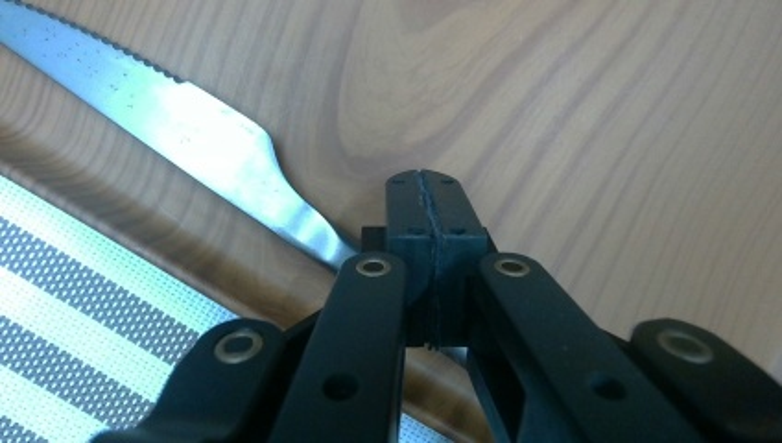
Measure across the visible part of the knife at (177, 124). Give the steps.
Physical size ≈ 2.0 cm
Edge pixels: (159, 152), (202, 89)
Size in the image = √((202 − 159)² + (152 − 89)²) = 76 px
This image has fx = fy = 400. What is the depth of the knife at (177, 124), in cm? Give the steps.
Distance from the camera = focal length × physical size / size in the image = 400 × 2.0 / 76 = 10.5 cm
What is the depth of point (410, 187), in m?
0.097
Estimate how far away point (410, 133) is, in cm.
11.2
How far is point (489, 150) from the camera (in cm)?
11.4
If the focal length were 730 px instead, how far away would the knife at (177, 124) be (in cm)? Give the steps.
Distance from the camera = focal length × physical size / size in the image = 730 × 2.0 / 76 = 19.2 cm
